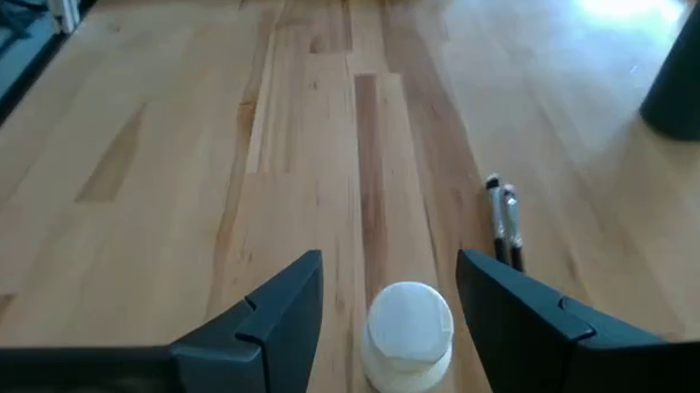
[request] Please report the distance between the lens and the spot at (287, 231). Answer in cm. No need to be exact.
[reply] 25 cm
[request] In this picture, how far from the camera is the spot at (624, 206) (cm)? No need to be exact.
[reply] 25 cm
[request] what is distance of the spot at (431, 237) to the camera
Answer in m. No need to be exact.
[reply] 0.24 m
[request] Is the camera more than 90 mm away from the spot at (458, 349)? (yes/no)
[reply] yes
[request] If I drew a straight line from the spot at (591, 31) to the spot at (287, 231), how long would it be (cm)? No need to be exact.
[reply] 37 cm
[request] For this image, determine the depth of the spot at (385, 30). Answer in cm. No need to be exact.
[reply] 40 cm
